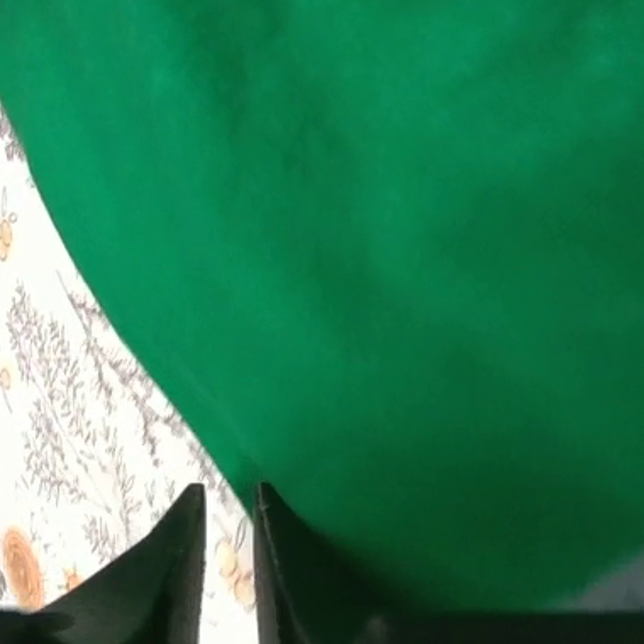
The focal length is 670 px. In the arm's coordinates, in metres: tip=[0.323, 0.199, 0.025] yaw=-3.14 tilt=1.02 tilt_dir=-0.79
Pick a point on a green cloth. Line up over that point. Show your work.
Green cloth: at (434, 253)
Spot straight below the gripper: (252, 491)
Error right in the picture: about 0.045 m
Error up in the picture: about 0.053 m
Picture right, in the arm's axes = (cos(yaw), sin(yaw)) = (cos(-3.14), sin(-3.14)) = (-1.000, -0.002)
Picture up, in the arm's axes = (-sin(yaw), cos(yaw)) = (0.002, -1.000)
Move = error right * picture right + error up * picture up = 0.045 * (-1.000, -0.002) + 0.053 * (0.002, -1.000) = (-0.045, -0.053) m
Goal = tip + move = (0.323, 0.199) + (-0.045, -0.053) = (0.278, 0.146) m
Distance to move = sqrt((-0.045)^2 + (-0.053)^2) = 0.070 m
Lined up before the move (within 0.02 m)? 0.070 >= 0.02, so no
